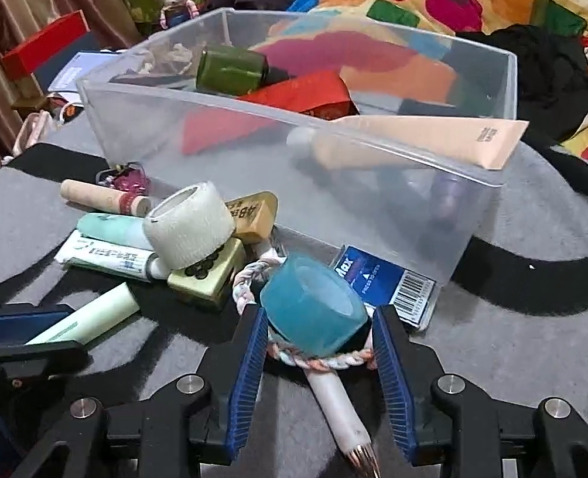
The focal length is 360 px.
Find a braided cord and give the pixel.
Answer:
[318, 359]

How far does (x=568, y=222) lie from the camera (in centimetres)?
17.7

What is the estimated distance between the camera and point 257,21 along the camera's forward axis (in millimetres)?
272

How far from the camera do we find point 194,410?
72 mm

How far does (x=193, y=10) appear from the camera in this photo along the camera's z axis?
1.036 meters

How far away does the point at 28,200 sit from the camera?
0.781ft

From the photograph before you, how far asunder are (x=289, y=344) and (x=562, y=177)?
20.7 centimetres

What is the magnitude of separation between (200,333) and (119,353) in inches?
1.66

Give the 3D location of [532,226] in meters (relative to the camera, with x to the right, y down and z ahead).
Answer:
(0.142, -0.006, 0.182)

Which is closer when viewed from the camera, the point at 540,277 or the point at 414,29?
the point at 540,277

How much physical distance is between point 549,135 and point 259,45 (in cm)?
43.8

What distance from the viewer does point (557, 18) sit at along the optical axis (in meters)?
0.530

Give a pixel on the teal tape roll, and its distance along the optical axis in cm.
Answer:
(311, 307), 12.5 cm

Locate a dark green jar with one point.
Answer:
(229, 69)

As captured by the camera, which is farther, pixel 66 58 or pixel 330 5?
pixel 66 58

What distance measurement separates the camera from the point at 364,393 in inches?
5.28

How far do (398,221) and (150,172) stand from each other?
0.168 meters

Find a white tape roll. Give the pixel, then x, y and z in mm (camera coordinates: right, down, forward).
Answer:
[188,225], at (-45, -5, 149)

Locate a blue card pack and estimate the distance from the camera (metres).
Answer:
[381,284], 0.158 metres

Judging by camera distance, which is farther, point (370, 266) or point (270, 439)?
point (370, 266)

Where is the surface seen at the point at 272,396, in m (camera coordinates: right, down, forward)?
(-0.009, 0.063, 0.135)

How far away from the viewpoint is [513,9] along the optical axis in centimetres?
57.2

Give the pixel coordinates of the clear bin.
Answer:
[476, 114]
